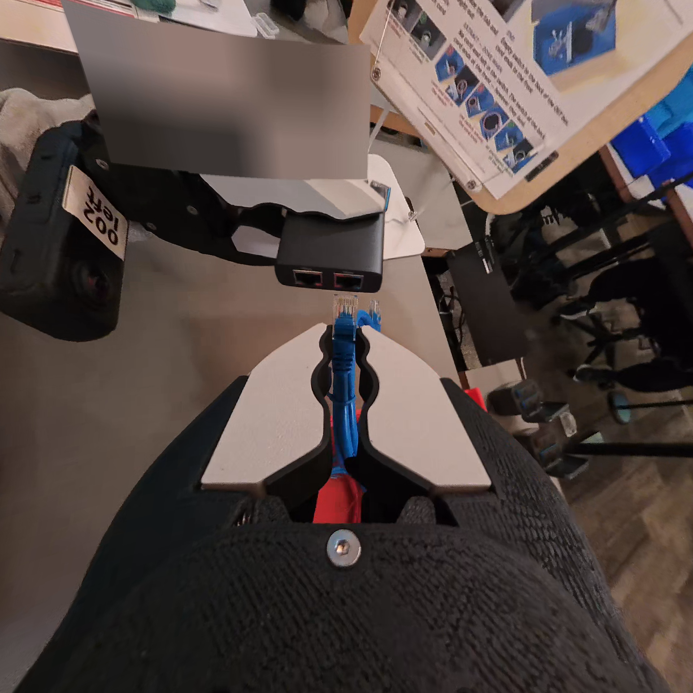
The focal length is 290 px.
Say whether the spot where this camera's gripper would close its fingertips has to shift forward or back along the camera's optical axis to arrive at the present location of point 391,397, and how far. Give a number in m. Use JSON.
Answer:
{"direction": "back", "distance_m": 0.058}

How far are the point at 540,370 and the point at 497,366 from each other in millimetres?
1610

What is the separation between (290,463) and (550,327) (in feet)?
8.139

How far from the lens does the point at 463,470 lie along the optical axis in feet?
0.219

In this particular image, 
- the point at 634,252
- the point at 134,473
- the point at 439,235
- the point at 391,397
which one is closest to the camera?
the point at 391,397

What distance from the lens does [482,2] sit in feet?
1.055

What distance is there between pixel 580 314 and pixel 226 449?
2543 millimetres

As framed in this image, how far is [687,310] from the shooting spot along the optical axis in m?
1.123

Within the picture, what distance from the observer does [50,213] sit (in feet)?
0.418

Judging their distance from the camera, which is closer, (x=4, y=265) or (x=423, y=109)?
(x=4, y=265)

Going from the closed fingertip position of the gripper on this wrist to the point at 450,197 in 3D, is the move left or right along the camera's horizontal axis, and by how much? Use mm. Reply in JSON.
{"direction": "right", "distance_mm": 242}

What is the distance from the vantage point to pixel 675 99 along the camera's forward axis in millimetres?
1303

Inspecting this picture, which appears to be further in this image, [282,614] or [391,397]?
[391,397]

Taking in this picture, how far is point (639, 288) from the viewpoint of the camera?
1571 millimetres

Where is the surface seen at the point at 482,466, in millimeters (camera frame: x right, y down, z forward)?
(32, 28, 68)

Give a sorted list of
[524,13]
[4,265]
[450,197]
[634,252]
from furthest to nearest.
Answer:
[634,252] > [450,197] > [524,13] > [4,265]

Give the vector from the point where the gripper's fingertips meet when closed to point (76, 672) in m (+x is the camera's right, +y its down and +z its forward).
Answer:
(-0.035, 0.051, -0.106)

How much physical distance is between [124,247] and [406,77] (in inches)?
16.42

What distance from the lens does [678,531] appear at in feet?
6.756

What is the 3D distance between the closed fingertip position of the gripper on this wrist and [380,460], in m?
0.084

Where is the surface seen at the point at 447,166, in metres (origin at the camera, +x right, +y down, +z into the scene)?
(0.144, -0.258, 0.417)

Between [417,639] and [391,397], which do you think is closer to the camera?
[417,639]

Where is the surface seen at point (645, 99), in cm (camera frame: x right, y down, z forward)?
(32.6, -26.8, 31.6)

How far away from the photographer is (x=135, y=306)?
0.326 metres

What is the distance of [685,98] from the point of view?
128.0 centimetres

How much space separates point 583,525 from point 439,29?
224.4cm

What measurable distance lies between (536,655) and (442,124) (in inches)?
19.75
